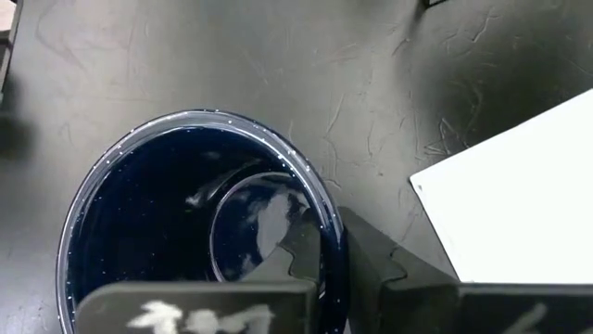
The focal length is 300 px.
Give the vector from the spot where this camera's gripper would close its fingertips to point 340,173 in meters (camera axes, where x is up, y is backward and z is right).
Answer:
(0.015, -0.100, 0.019)

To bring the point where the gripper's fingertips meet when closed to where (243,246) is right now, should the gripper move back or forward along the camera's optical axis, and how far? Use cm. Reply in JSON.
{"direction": "forward", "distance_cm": 4.6}

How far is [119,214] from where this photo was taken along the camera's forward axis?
4.64 inches

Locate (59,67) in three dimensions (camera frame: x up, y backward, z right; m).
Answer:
(0.091, -0.269, -0.216)

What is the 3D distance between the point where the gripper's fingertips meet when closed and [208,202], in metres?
0.071

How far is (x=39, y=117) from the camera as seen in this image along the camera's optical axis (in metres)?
0.263

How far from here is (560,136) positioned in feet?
0.605

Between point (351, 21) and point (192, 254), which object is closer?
point (192, 254)

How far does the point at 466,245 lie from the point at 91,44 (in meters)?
0.341

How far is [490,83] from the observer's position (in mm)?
202

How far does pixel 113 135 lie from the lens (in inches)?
9.72

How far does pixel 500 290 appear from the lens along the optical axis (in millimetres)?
33

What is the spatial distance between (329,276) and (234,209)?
0.279 ft

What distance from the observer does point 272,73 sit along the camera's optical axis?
9.11 inches

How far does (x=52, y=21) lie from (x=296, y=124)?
0.853 feet

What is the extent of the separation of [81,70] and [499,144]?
0.339 meters

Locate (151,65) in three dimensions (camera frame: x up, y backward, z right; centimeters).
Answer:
(8.7, -25.2, -12.4)

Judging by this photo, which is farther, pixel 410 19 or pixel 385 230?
pixel 410 19

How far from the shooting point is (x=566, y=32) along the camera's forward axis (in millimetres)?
199

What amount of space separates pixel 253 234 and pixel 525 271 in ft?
0.534

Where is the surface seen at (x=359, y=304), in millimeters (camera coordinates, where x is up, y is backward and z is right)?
(-33, -73, 15)

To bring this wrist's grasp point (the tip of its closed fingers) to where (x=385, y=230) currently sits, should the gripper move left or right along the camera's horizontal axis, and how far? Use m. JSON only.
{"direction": "right", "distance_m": 0.048}

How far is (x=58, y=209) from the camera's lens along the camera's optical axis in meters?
0.244

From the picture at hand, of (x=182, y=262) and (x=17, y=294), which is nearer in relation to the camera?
(x=182, y=262)

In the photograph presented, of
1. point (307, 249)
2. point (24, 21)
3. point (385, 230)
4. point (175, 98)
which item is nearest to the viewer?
point (307, 249)

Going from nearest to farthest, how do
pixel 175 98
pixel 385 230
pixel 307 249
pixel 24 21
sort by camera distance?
pixel 307 249 → pixel 385 230 → pixel 175 98 → pixel 24 21

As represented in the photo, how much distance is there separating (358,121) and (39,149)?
272 millimetres
